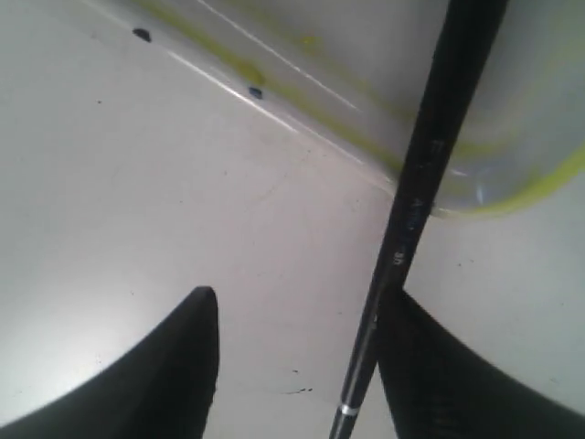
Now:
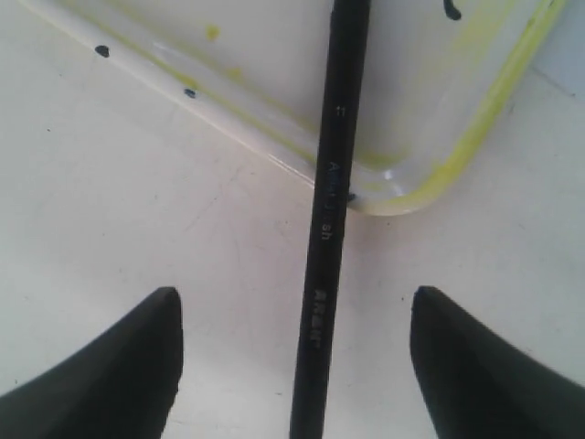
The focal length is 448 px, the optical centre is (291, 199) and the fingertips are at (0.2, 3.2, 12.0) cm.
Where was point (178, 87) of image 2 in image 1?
[241, 85]
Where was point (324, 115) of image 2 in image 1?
[416, 146]
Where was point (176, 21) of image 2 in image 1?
out of view
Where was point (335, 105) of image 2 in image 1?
[430, 139]
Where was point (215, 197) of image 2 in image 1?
[281, 177]
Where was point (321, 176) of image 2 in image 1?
[401, 208]
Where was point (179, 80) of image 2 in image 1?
[242, 74]
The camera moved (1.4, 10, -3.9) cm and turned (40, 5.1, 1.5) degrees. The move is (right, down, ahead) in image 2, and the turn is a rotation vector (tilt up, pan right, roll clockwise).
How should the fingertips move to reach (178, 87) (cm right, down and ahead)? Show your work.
In image 1: (241, 85)
Lens distortion: small
Without the rotation = (241, 85) rotated by (-40, -5.1, -1.5) degrees = (194, 418)
Shift in y = 418 - 87 = 331 px
Pixels from centre = 418 - 199 = 219 px
Depth = (focal length * move down - pixels from centre * move ahead) / shift = (448 * 10 - 219 * (-3.9)) / 331 = (4480 - (-854.1)) / 331 = 5334.1 / 331 = 16.1 cm
Right of the camera = (x - centre x) * depth / focal length = (178 - 291) * 16.1 / 448 = -4.1 cm
Down from the camera = (y - centre y) * depth / focal length = (87 - 199) * 16.1 / 448 = -4.0 cm
From the fingertips = (right, down, depth) - fingertips = (-4.1, -4.0, 16.1) - (0.2, 3.2, 12.0) = (-4.3, -7.2, 4.1) cm
Between the fingers? no
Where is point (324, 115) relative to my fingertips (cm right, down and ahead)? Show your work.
In image 1: (416, 146)
Lens distortion: small
Without the rotation = (416, 146) rotated by (-40, -5.1, -1.5) degrees = (394, 486)
Shift in y = 486 - 115 = 371 px
Pixels from centre = 486 - 199 = 287 px
Depth = (focal length * move down - pixels from centre * move ahead) / shift = (448 * 10 - 287 * (-3.9)) / 371 = (4480 - (-1119.3)) / 371 = 5599.3 / 371 = 15.1 cm
Right of the camera = (x - centre x) * depth / focal length = (324 - 291) * 15.1 / 448 = 1.1 cm
Down from the camera = (y - centre y) * depth / focal length = (115 - 199) * 15.1 / 448 = -2.8 cm
From the fingertips = (right, down, depth) - fingertips = (1.1, -2.8, 15.1) - (0.2, 3.2, 12.0) = (0.9, -6.0, 3.1) cm
Between the fingers? no
